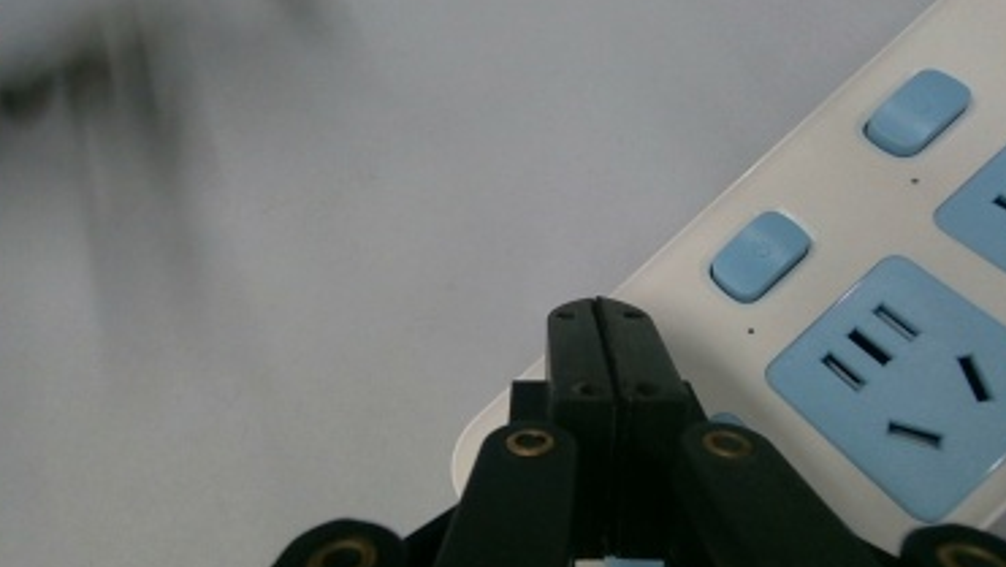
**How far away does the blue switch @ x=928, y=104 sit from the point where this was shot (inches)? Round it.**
Around 4 in.

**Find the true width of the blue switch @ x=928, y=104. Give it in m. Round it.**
About 0.01 m, judging by the image.

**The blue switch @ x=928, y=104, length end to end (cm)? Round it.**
Probably 2 cm.

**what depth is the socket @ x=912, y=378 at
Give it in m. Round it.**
Somewhere near 0.10 m.

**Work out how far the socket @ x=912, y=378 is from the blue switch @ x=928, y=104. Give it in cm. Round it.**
Around 5 cm.

